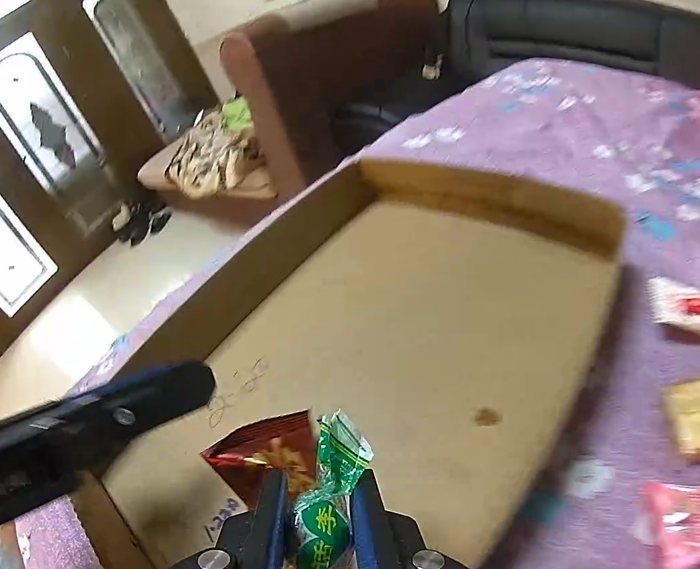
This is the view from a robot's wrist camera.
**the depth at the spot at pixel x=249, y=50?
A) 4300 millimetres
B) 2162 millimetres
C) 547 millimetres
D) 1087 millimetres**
D) 1087 millimetres

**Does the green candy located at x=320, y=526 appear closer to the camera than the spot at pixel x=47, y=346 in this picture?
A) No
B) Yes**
B) Yes

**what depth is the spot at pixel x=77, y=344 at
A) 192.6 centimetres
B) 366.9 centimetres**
A) 192.6 centimetres

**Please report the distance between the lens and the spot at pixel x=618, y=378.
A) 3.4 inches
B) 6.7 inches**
B) 6.7 inches

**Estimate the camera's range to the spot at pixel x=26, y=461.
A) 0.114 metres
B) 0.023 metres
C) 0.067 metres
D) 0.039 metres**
C) 0.067 metres

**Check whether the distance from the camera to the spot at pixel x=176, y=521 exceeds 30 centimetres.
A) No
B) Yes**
A) No

